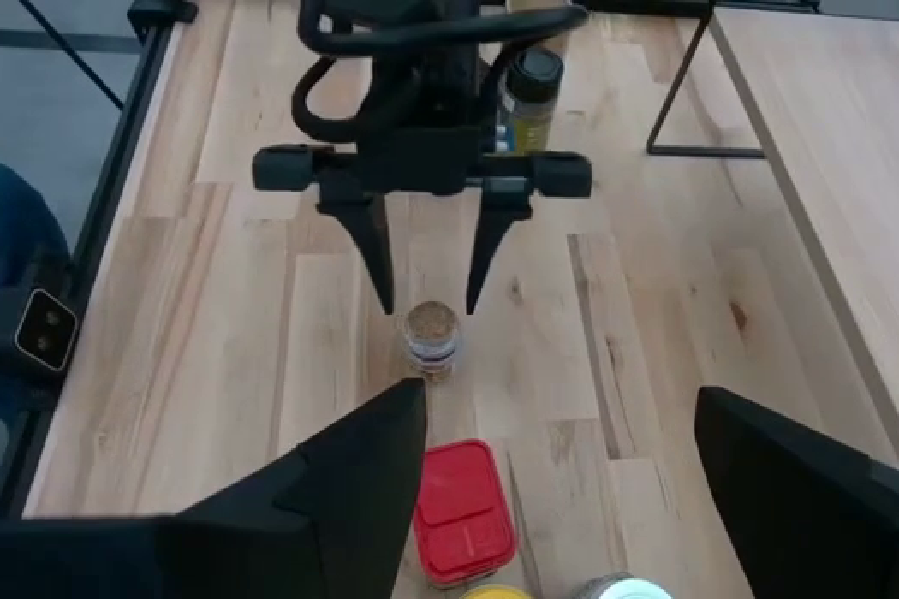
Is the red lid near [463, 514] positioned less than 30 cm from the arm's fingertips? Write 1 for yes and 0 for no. 1
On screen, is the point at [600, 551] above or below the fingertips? below
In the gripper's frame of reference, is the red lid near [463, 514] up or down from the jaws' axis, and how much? 13.9 cm down
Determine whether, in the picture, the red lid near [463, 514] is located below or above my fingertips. below
